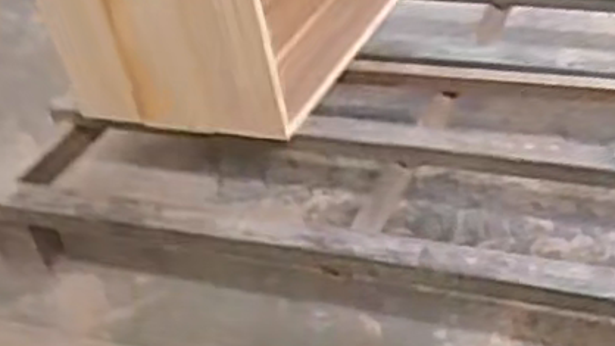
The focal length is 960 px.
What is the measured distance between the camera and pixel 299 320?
123.0 centimetres

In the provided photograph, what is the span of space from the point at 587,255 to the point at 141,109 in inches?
25.82

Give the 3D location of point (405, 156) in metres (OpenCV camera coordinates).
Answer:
(0.132, -0.022, 1.307)

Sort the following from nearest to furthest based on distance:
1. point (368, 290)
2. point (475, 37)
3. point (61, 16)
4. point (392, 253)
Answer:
point (392, 253)
point (368, 290)
point (61, 16)
point (475, 37)

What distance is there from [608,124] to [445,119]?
0.880 ft

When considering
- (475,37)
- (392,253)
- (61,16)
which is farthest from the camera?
(475,37)

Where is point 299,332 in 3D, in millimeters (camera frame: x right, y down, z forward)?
(-10, 199, 1209)

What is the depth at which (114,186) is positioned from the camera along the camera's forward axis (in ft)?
5.11

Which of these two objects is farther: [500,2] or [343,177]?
[500,2]

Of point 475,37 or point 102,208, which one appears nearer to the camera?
point 102,208

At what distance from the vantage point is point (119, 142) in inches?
63.22

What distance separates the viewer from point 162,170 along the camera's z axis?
1.60 meters

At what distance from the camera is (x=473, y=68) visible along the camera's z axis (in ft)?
4.71

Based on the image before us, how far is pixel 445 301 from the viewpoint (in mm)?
1238

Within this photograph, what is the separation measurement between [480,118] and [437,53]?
152 mm

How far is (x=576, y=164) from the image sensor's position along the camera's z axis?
121.0cm

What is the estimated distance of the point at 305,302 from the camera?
127.1 centimetres

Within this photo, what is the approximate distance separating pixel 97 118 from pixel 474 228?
1.888 feet

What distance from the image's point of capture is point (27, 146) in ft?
5.16

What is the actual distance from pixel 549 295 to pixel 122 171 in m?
0.79

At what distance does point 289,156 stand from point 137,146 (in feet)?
0.82

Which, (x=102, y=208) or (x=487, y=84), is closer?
(x=102, y=208)

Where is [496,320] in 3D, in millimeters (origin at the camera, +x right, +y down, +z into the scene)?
(238, 186, 1196)
